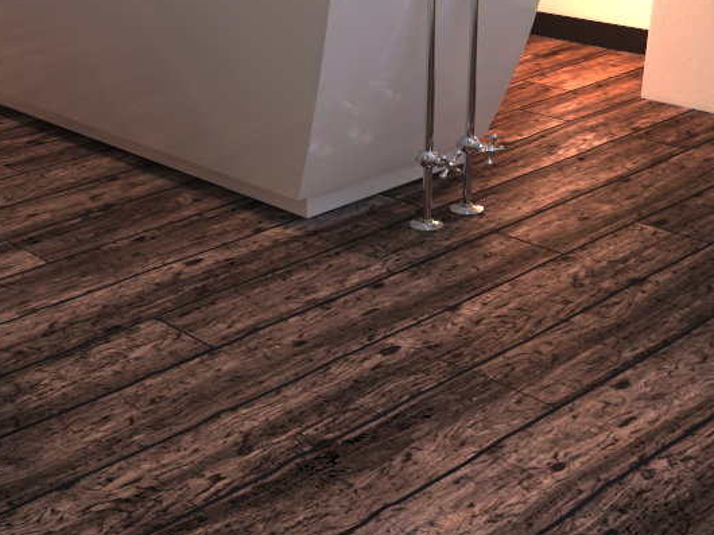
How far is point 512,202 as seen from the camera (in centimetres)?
323

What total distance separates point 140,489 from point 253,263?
0.94 m

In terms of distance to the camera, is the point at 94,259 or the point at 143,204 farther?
the point at 143,204

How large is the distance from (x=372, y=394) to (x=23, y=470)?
667 mm

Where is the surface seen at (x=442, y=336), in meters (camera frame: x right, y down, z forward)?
(0.18, 0.14, 2.52)

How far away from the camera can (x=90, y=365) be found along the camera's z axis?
2.40 m

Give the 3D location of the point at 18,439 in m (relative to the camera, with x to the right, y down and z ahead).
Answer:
(-0.62, 0.31, 2.15)

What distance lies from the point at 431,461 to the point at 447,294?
0.67 meters

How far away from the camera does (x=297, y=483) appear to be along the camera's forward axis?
203 cm

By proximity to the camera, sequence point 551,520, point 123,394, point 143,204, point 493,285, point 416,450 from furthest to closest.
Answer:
point 143,204
point 493,285
point 123,394
point 416,450
point 551,520

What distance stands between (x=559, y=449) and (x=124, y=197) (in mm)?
1607

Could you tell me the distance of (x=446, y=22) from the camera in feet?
9.70

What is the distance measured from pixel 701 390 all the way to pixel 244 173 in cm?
132

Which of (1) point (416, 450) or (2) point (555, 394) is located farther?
(2) point (555, 394)

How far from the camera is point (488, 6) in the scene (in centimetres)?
305

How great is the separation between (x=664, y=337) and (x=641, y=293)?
0.21m

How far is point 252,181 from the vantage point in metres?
3.09

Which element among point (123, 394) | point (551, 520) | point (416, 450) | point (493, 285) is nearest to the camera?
point (551, 520)

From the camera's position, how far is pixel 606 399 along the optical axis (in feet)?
7.50

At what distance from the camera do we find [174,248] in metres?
2.95

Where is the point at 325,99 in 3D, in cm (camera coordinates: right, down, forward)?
(-7, -39, 279)

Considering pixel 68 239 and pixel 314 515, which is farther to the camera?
pixel 68 239

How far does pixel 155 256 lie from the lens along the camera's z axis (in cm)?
290
